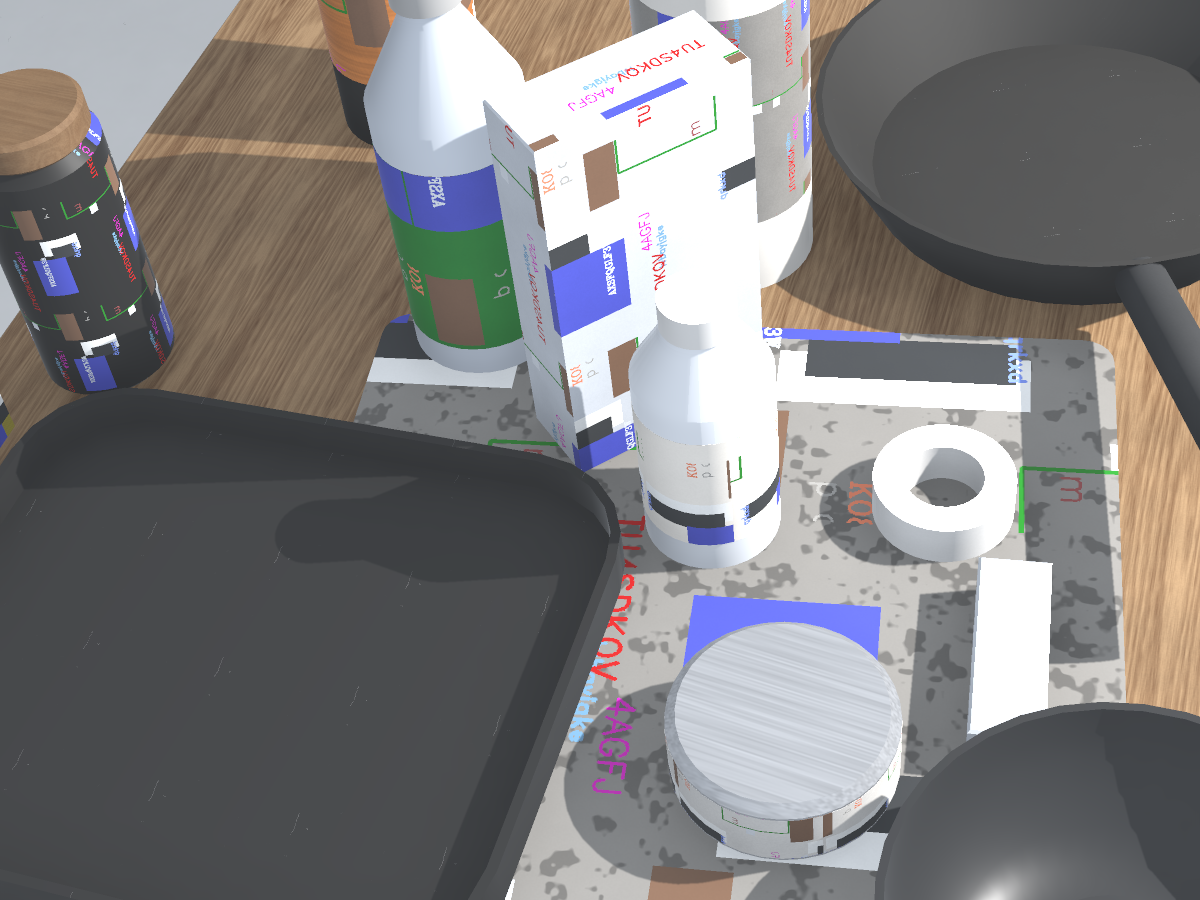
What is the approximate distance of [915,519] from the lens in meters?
0.76

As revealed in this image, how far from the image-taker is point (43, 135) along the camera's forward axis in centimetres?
77.3

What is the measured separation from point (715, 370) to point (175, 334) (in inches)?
12.26

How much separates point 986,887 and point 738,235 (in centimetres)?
27.4

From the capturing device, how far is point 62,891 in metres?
0.68

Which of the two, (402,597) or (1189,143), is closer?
(402,597)

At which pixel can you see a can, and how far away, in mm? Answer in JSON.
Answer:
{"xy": [784, 740], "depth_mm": 676}

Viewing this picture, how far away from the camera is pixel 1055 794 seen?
66.8 cm

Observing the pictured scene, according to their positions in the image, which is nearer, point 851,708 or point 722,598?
point 851,708

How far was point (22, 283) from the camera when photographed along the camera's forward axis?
82.5 cm

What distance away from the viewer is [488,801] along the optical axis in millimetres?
708

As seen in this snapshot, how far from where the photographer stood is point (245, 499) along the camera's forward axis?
2.695 feet

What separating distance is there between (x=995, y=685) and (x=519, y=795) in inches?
7.00

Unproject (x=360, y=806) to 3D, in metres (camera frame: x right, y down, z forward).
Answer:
(-0.089, 0.132, 0.712)

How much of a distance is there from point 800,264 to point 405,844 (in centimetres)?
34.2

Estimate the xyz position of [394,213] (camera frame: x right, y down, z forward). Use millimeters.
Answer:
(-87, -100, 814)

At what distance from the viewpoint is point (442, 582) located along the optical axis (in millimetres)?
781
